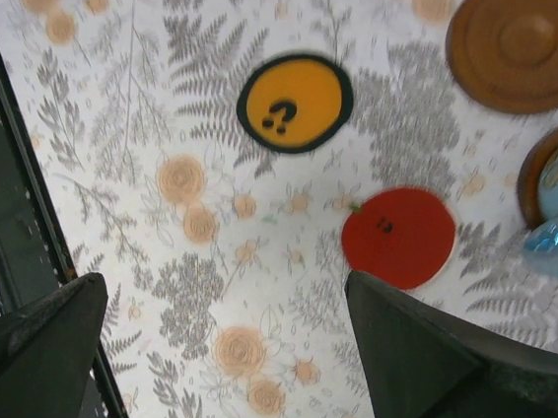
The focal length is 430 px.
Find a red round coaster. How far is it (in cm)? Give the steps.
Position in the image: (399, 231)
Edge pixels: (352, 214), (449, 254)
Span in pixels = √((449 − 352)² + (254 − 214)²) = 105 px
True span ≈ 7.8 cm
Distance from the camera = focal length × true span / span in pixels = 430 × 7.8 / 105 = 31.9 cm
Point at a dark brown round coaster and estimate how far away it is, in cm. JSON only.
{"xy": [529, 34], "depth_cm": 30.9}
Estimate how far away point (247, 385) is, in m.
0.341
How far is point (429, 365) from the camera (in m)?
0.089
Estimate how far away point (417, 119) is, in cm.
32.6
